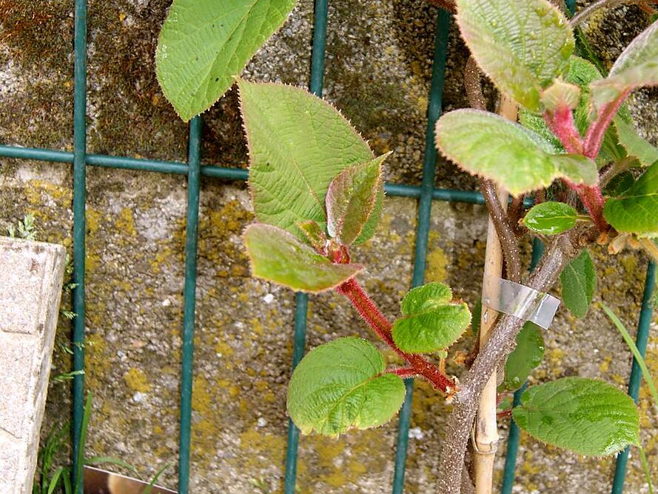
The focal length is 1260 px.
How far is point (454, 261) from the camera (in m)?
0.716
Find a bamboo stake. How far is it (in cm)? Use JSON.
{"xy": [488, 312], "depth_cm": 65.4}
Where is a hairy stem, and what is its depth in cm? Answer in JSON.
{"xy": [460, 444], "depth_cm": 63.3}
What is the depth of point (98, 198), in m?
0.720
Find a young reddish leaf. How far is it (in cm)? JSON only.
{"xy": [354, 199], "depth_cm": 59.4}
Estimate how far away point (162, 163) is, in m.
0.709
